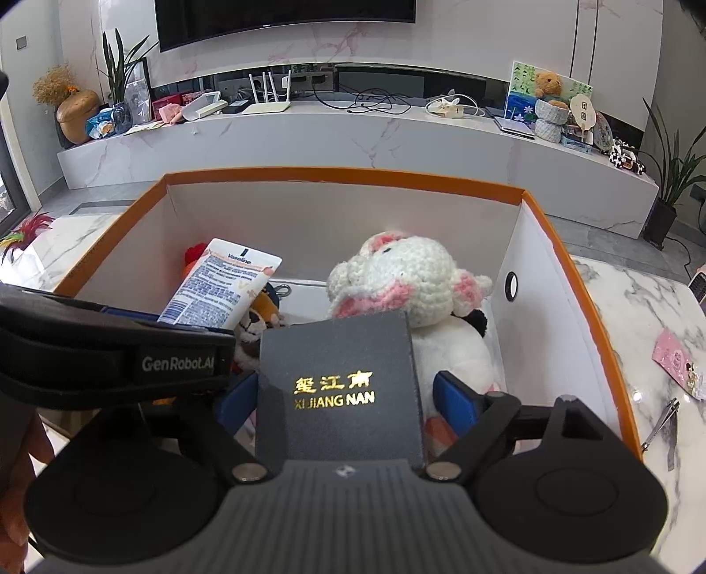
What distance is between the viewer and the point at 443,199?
0.739ft

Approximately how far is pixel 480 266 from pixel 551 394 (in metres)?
0.134

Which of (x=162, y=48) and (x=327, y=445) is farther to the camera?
(x=162, y=48)

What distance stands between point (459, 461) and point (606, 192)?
153.6 cm

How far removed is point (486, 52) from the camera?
3.271 feet

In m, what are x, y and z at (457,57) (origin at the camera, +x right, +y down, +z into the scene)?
(0.454, -0.999, 1.049)

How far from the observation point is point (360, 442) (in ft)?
0.336

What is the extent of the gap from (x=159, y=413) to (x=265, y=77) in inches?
61.03

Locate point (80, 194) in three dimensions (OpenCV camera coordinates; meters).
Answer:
(-1.719, -0.662, 1.525)

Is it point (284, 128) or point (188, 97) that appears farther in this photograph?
point (188, 97)

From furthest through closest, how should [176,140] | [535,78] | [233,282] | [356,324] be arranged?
1. [176,140]
2. [535,78]
3. [233,282]
4. [356,324]

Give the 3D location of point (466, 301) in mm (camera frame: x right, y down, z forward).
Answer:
(62, 2, 167)

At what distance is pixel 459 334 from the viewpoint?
17.5cm

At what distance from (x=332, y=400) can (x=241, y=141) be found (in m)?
1.425

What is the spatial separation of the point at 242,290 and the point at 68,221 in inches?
21.13

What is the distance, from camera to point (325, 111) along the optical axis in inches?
44.98

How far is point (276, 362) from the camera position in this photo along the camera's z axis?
126mm

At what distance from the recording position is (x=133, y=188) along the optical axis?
1.458 m

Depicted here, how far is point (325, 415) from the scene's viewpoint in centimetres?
11.0

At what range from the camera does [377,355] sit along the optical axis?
12.1cm

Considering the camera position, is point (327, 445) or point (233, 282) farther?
point (233, 282)

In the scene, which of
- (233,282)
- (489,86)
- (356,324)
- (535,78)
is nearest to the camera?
(356,324)

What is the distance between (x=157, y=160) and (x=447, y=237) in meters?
1.677
